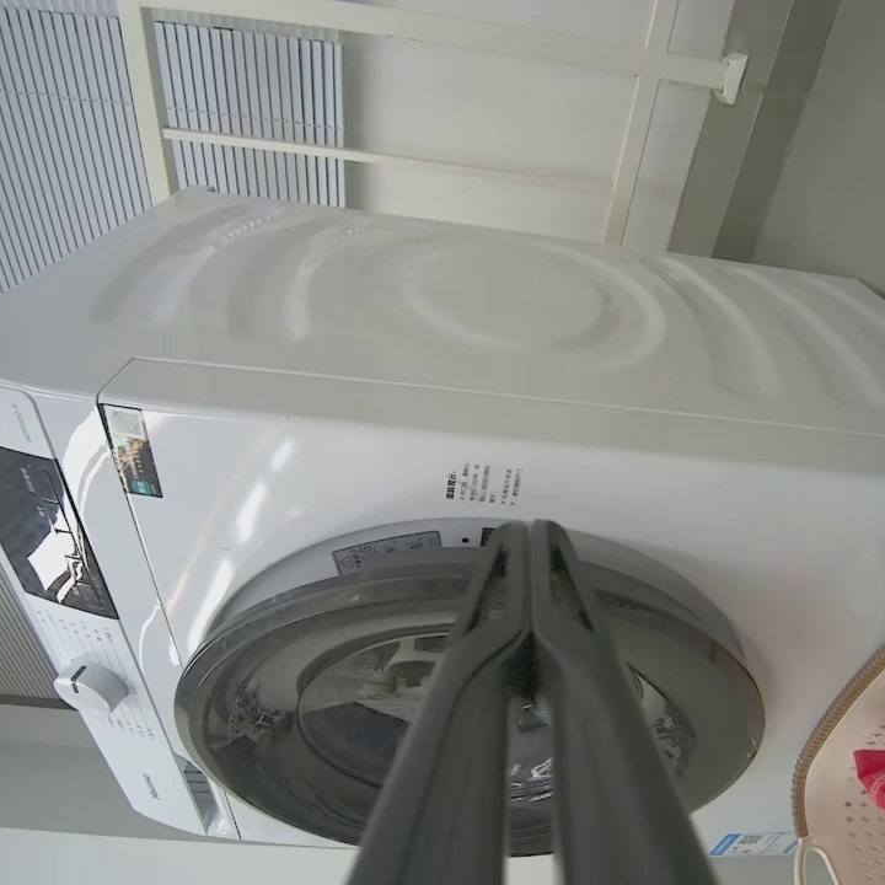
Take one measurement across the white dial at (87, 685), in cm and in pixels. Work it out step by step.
Physical size ≈ 5.7 cm
Endpoints: (62, 669), (117, 705)
Apparent size = √((117 − 62)² + (705 − 669)²) = 66 px
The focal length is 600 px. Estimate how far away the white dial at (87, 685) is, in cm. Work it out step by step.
Distance from the camera = focal length × physical size ÷ apparent size = 600 × 5.7 ÷ 66 = 51.8 cm
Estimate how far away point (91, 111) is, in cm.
111.3
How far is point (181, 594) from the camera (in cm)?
46.1
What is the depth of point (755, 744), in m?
0.498
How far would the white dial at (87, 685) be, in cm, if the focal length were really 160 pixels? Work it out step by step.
Distance from the camera = focal length × physical size ÷ apparent size = 160 × 5.7 ÷ 66 = 13.8 cm
